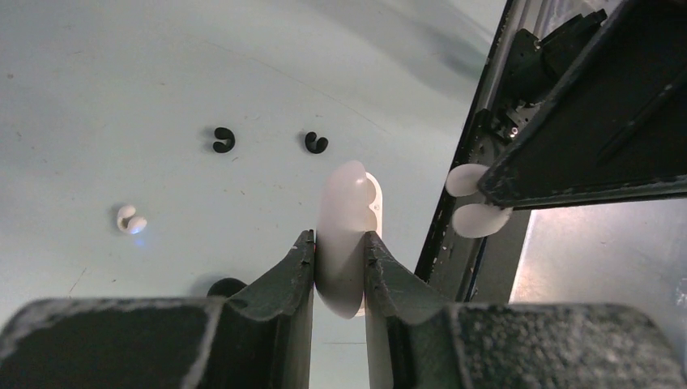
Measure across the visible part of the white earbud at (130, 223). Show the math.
Physical size: about 2.8 cm
Edges: (119, 210), (139, 232)
Size in pixels = sqrt((139 - 119)^2 + (232 - 210)^2) = 30 px
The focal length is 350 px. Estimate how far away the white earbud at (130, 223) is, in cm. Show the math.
Distance = focal length * physical size / size in pixels = 350 * 2.8 / 30 = 32.7 cm
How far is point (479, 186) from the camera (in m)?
0.125
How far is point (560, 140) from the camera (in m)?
0.110
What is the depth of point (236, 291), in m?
0.333
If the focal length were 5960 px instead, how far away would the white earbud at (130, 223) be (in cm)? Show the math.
Distance = focal length * physical size / size in pixels = 5960 * 2.8 / 30 = 556.3 cm
